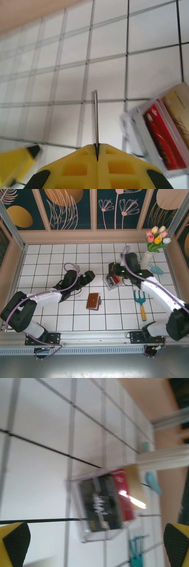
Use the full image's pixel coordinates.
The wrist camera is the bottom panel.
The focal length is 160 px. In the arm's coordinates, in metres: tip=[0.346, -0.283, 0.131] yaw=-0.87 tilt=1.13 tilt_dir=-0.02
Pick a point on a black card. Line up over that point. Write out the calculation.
Black card: pixel (99, 504)
Spot straight below the gripper: (2, 524)
Gap right in the image ≈ 0.125 m
Gap up in the image ≈ 0.028 m
Image right, in the arm's axes = (cos(yaw), sin(yaw)) = (cos(-0.87), sin(-0.87)) = (0.645, -0.764)
Image up, in the arm's axes = (-sin(yaw), cos(yaw)) = (0.764, 0.645)
Move = gap right · image right + gap up · image up = 0.125 · (0.645, -0.764) + 0.028 · (0.764, 0.645) = (0.102, -0.077) m
Goal = tip + move = (0.346, -0.283) + (0.102, -0.077) = (0.448, -0.360) m
Distance to move = √(0.102² + (-0.077)²) = 0.128 m
Lined up before moving (within 0.02 m)? 0.128 ≥ 0.02, so no
